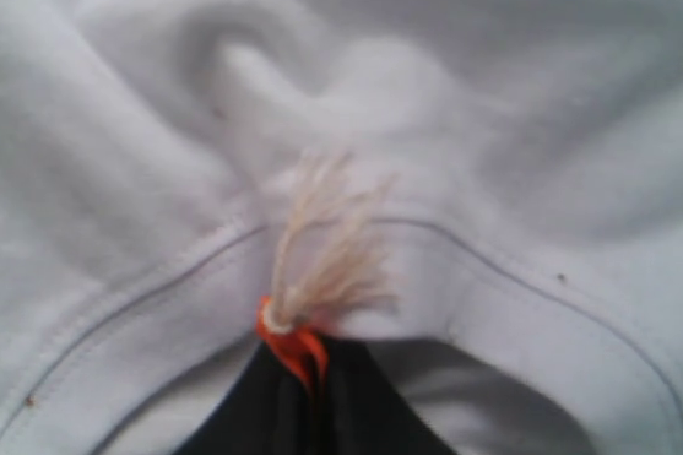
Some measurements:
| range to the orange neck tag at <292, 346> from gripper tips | 21 mm. |
